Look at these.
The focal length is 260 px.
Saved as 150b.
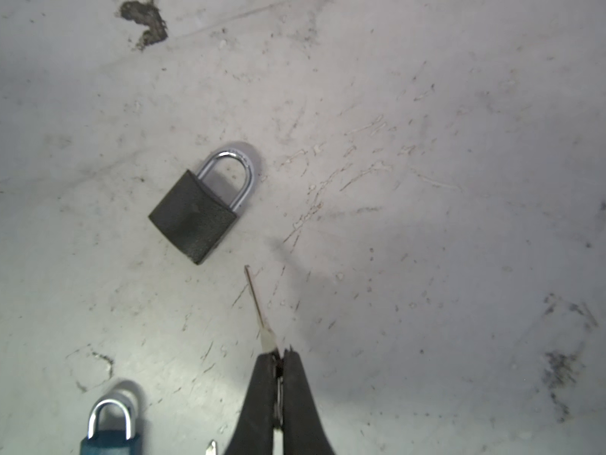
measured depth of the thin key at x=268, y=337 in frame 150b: 11.8 centimeters
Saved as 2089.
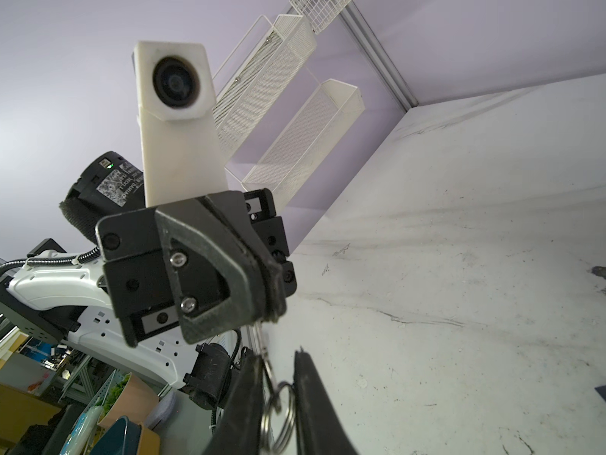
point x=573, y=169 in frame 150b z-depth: 13.0 centimeters
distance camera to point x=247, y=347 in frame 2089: 55.6 centimeters
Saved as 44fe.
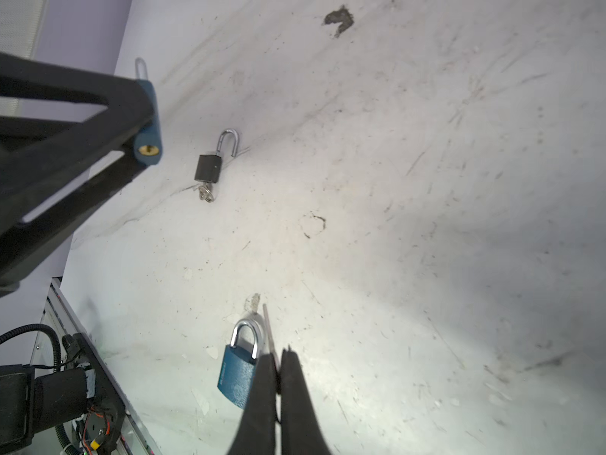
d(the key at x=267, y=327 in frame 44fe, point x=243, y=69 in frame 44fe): 25.7 centimeters
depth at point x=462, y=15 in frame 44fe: 17.6 centimeters
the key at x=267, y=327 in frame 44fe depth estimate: 21.9 centimeters
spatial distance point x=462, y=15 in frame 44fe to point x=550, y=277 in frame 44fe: 15.8 centimeters
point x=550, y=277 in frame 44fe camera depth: 14.2 centimeters
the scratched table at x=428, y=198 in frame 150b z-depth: 12.7 centimeters
